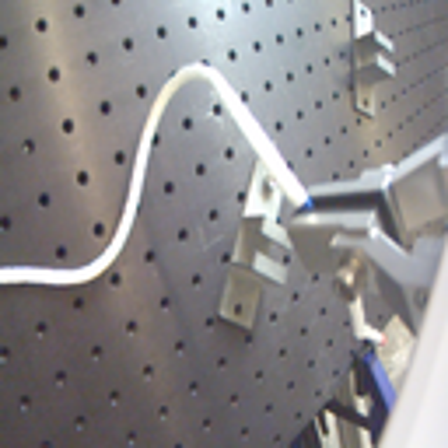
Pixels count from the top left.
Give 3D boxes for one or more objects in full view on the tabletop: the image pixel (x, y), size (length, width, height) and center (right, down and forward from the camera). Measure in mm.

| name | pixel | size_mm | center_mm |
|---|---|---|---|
| silver metal bracket | [253, 267] | [87, 31, 29] | [26, 12, 252] |

